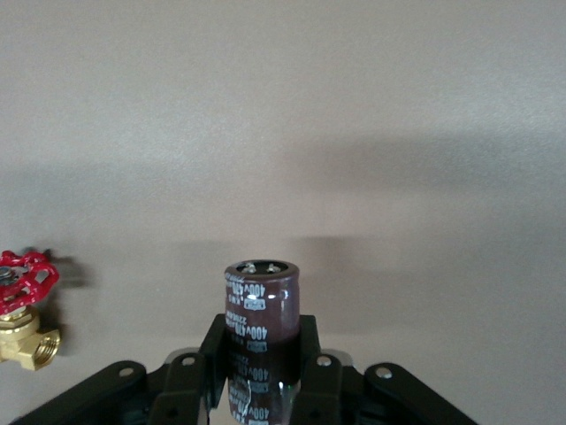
<question>Is the dark brown capacitor at [262, 300] or pixel [375, 36] the nearer one?
[A] pixel [375, 36] [B] the dark brown capacitor at [262, 300]</question>
<answer>B</answer>
<question>does pixel [299, 380] sit closer to the lens than the red handle at [24, 297] does
[A] No [B] Yes</question>
<answer>B</answer>
<question>Depth reading at pixel [246, 374]?
[A] 2.1 inches [B] 5.2 inches [C] 3.3 inches</question>
<answer>B</answer>
<question>Need depth of pixel [44, 90] from the camera.
[A] 8.1 inches [B] 17.6 inches [C] 83.0 inches [D] 38.2 inches</question>
<answer>A</answer>
<question>I'm wondering how far the red handle at [24, 297] is from the dark brown capacitor at [262, 300].
[A] 4.0 inches [B] 6.0 inches</question>
<answer>B</answer>
<question>What is the depth value of pixel [461, 167]?
[A] 7.6 inches [B] 3.7 inches [C] 1.8 inches</question>
<answer>A</answer>
<question>Estimate the camera's range to pixel [227, 17].
[A] 7.5 inches [B] 3.9 inches</question>
<answer>A</answer>
